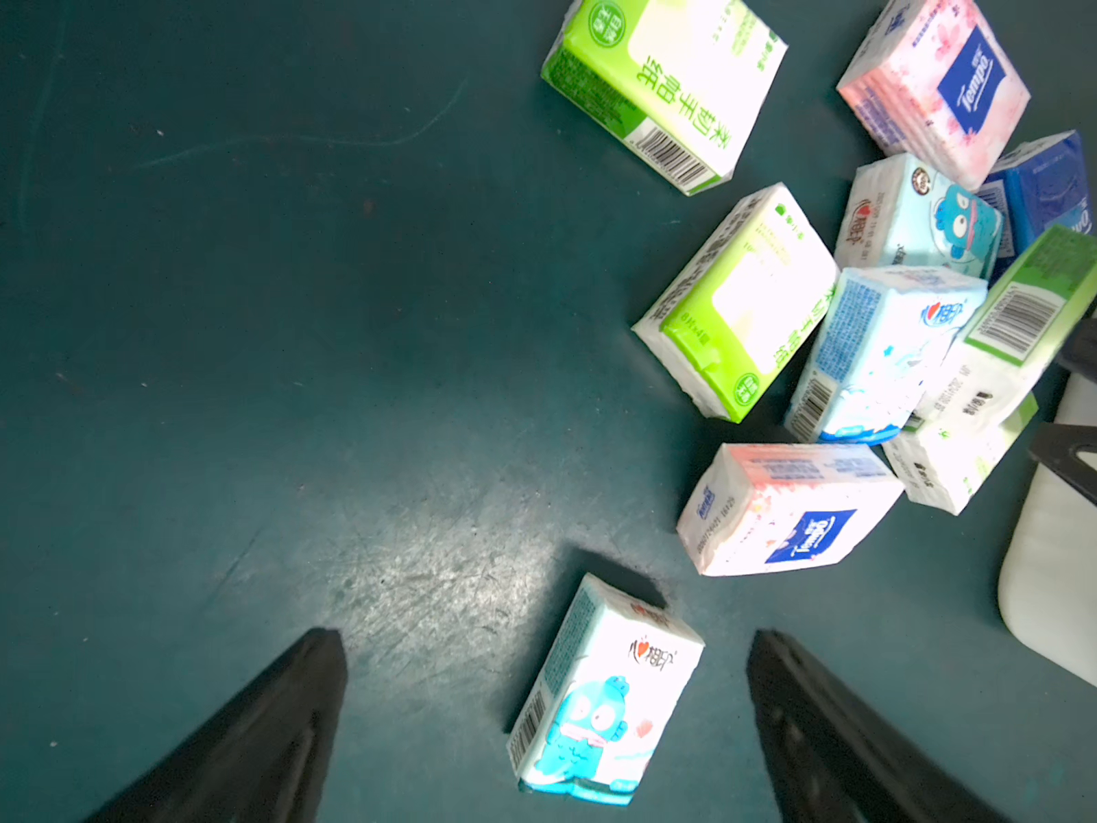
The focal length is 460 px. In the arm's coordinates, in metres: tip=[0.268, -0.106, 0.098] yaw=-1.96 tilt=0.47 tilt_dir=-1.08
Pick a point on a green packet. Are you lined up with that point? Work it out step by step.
Green packet: at (667, 66)
Where the gripper would land: (480, 515)
Gap right in the image ≈ 0.060 m
Gap up in the image ≈ 0.147 m
Image right, in the arm's axes = (cos(yaw), sin(yaw)) = (cos(-1.96), sin(-1.96)) = (-0.379, -0.925)
Image up, in the arm's axes = (-sin(yaw), cos(yaw)) = (0.925, -0.379)
Move = gap right × image right + gap up × image up = 0.060 × (-0.379, -0.925) + 0.147 × (0.925, -0.379) = (0.113, -0.111) m
Target = tip + move = (0.268, -0.106) + (0.113, -0.111) = (0.381, -0.217) m
Length of the move = √(0.113² + (-0.111)²) = 0.158 m
Lined up (within 0.02 m)? 0.158 ≥ 0.02, so no
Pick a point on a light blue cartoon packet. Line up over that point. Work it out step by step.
Light blue cartoon packet: at (621, 661)
Where the gripper would land: (480, 515)
Gap right in the image ≈ 0.049 m
Gap up in the image ≈ -0.050 m
Image right, in the arm's axes = (cos(yaw), sin(yaw)) = (cos(-1.96), sin(-1.96)) = (-0.379, -0.925)
Image up, in the arm's axes = (-sin(yaw), cos(yaw)) = (0.925, -0.379)
Move = gap right × image right + gap up × image up = 0.049 × (-0.379, -0.925) + (-0.050) × (0.925, -0.379) = (-0.065, -0.026) m
Target = tip + move = (0.268, -0.106) + (-0.065, -0.026) = (0.203, -0.132) m
Length of the move = √((-0.065)² + (-0.026)²) = 0.070 m
Lined up already (within 0.02 m)? 0.070 ≥ 0.02, so no
